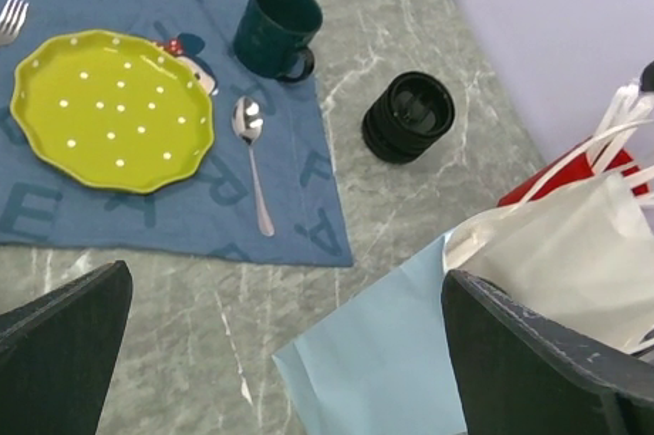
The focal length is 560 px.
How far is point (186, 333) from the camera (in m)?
0.502
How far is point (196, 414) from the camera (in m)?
0.473
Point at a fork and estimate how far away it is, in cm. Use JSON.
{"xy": [6, 29], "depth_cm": 56.2}
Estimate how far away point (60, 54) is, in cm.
56.5
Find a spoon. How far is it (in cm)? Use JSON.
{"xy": [246, 114], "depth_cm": 62.9}
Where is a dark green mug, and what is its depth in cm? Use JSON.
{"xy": [272, 31], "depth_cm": 63.0}
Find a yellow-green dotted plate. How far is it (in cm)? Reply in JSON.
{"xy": [114, 111], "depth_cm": 56.6}
